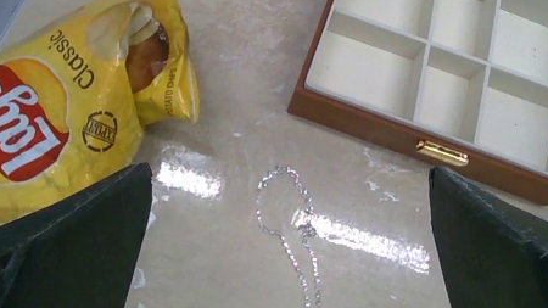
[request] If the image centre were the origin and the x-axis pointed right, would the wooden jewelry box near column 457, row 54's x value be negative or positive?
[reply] positive
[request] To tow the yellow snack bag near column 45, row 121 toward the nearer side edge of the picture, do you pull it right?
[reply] no
